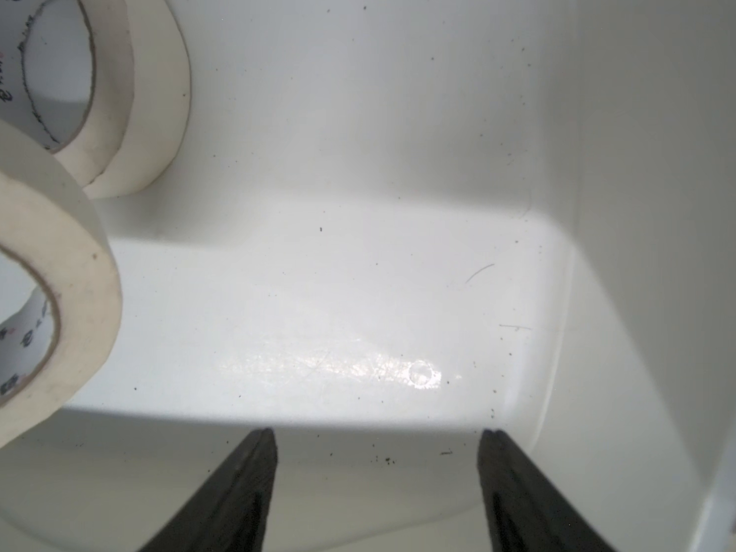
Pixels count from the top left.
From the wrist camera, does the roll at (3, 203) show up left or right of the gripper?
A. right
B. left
B
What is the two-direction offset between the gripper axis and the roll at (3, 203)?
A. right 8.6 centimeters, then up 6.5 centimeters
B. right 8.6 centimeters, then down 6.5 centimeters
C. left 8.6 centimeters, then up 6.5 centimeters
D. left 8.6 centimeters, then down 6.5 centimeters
C
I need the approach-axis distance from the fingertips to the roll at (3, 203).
0.9 centimeters
